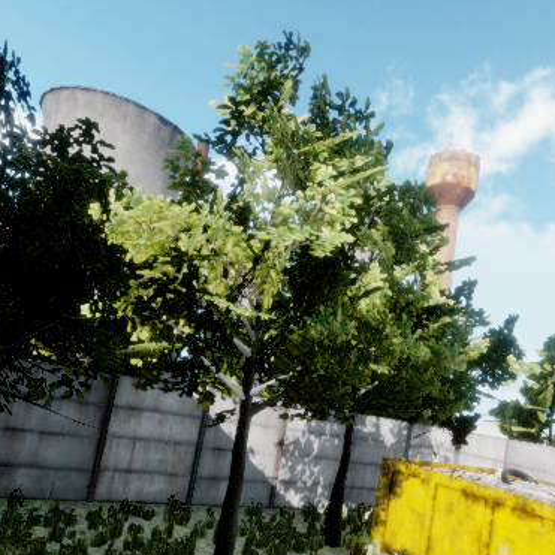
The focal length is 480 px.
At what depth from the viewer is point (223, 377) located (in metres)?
8.43

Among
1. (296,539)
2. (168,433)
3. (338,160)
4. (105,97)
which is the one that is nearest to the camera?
(338,160)

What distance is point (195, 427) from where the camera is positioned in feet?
49.6

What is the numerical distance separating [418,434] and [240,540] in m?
9.96

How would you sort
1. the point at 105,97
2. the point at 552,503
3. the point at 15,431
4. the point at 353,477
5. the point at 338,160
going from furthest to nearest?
the point at 105,97 → the point at 353,477 → the point at 15,431 → the point at 552,503 → the point at 338,160

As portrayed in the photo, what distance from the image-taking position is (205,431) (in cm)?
1524

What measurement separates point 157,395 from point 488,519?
1002cm

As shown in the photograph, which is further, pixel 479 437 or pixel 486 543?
pixel 479 437

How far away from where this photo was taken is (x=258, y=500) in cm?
1556

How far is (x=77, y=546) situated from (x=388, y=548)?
797 cm

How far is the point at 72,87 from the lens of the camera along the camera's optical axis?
7949cm

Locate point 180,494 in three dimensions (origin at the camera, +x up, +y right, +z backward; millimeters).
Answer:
(-6915, -3062, -14566)

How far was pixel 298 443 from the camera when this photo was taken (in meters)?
16.5

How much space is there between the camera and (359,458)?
17.5m

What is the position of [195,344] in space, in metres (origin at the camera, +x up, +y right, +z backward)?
(-1.09, -1.24, -7.47)

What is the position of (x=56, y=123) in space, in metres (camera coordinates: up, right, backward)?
(22.11, -32.84, -80.86)

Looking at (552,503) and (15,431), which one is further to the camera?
(15,431)

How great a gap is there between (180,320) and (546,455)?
1490 centimetres

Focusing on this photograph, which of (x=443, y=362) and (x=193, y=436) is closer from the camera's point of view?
(x=443, y=362)

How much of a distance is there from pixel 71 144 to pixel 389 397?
31.4 feet

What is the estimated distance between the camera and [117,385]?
14.2 metres

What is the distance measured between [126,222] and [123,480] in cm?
1044

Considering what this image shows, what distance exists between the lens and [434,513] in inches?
434
